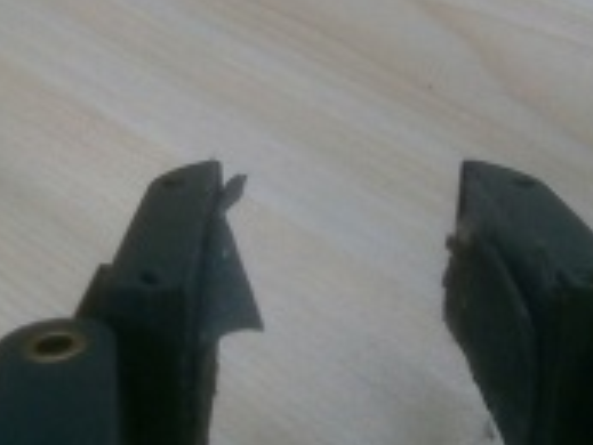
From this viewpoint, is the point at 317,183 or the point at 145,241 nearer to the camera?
the point at 145,241

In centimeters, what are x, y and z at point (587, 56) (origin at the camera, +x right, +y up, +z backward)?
(6.8, 3.9, -17.4)

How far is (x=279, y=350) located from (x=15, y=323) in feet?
0.18

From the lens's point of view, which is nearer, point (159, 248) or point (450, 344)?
point (159, 248)

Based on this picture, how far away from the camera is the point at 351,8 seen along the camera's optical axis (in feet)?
0.62

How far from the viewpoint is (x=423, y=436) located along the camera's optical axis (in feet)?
0.45

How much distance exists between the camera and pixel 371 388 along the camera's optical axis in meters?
0.14

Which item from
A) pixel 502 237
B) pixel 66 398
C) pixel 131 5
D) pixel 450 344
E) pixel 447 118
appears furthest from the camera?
pixel 131 5

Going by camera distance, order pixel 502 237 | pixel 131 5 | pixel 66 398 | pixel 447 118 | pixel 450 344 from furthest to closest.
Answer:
pixel 131 5
pixel 447 118
pixel 450 344
pixel 502 237
pixel 66 398

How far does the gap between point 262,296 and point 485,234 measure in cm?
7.1

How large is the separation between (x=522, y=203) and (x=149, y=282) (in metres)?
0.04

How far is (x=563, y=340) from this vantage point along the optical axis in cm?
7.2

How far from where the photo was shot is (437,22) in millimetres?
183

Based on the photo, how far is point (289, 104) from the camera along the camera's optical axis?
0.17 m

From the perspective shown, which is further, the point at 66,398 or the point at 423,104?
the point at 423,104

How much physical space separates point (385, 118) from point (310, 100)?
18mm

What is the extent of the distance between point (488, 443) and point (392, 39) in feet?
0.32

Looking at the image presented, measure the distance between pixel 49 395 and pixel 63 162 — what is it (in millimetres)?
120

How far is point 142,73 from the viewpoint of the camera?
0.602 feet

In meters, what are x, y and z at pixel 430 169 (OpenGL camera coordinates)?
(0.029, 0.012, -0.163)

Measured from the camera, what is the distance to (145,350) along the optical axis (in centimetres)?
7.2

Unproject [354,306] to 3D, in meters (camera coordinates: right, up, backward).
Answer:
(0.011, -0.016, -0.149)

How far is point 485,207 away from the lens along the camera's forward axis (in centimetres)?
8.8
